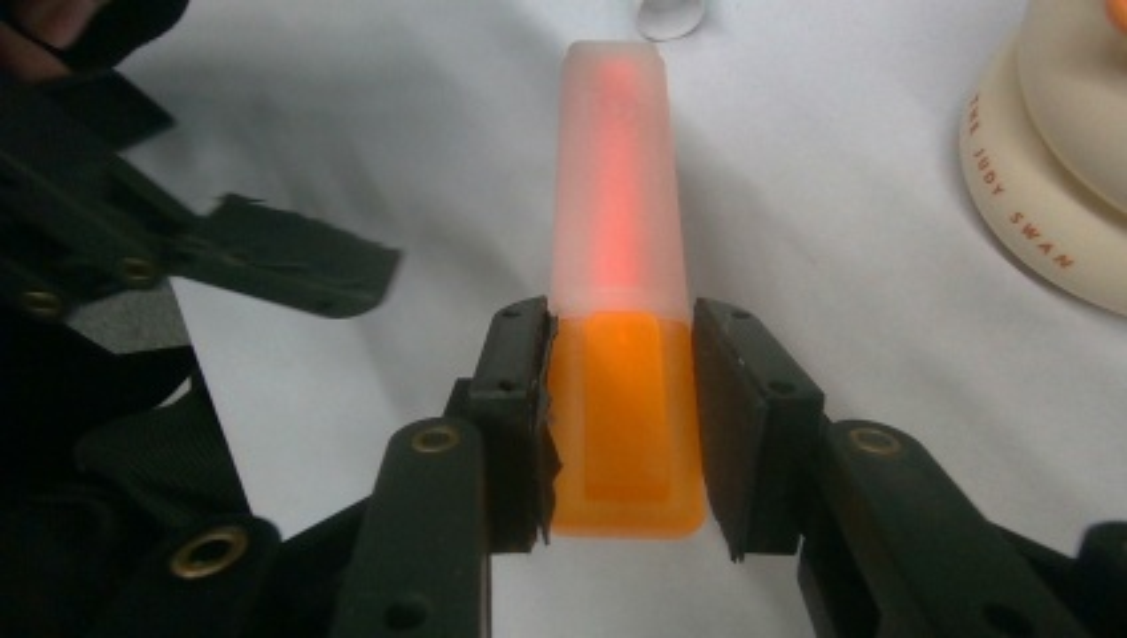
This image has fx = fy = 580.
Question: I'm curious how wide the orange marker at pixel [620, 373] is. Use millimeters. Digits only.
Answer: 21

